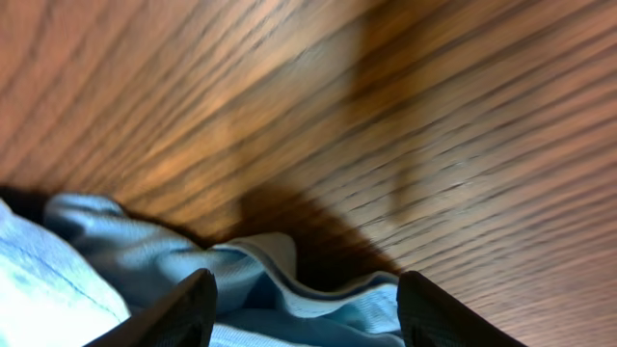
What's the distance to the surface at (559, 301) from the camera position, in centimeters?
approx. 11.4 centimeters
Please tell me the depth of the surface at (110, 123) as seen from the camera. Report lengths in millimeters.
approx. 107 millimeters
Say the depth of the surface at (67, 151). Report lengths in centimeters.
approx. 11.5 centimeters
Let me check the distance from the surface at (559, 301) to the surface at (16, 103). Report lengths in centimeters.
approx. 20.8 centimeters
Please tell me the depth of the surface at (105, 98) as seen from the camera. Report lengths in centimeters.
approx. 10.3 centimeters
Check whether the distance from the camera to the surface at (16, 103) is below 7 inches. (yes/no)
yes
